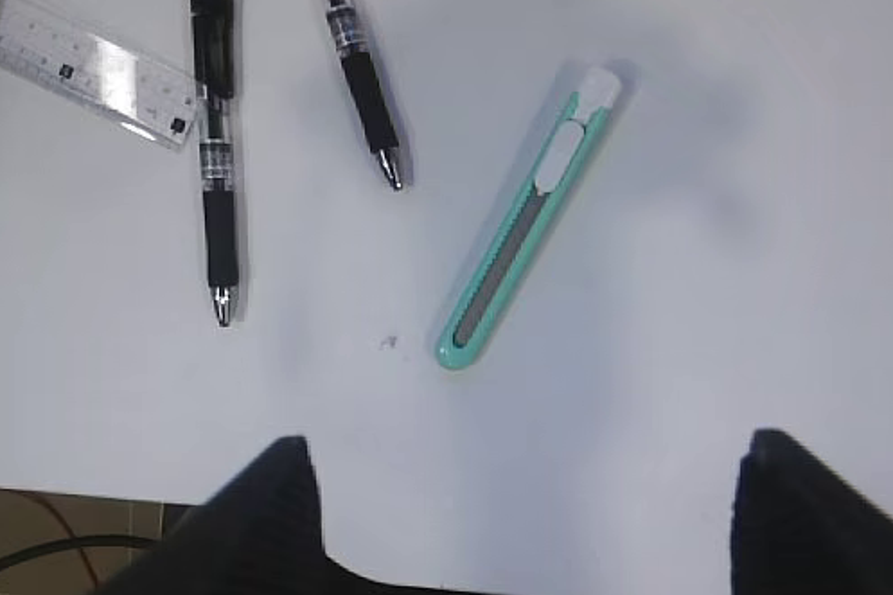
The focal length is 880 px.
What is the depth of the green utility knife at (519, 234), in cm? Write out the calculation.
True size ≈ 12.7 cm
Opposite edges: (446, 367), (610, 72)
Size in the image = √((610 − 446)² + (367 − 72)²) = 338 px
Depth = focal length × true size ÷ size in the image = 880 × 12.7 ÷ 338 = 33.1 cm
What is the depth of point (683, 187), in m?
0.333
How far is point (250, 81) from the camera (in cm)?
35.6
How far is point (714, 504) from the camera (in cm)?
33.5
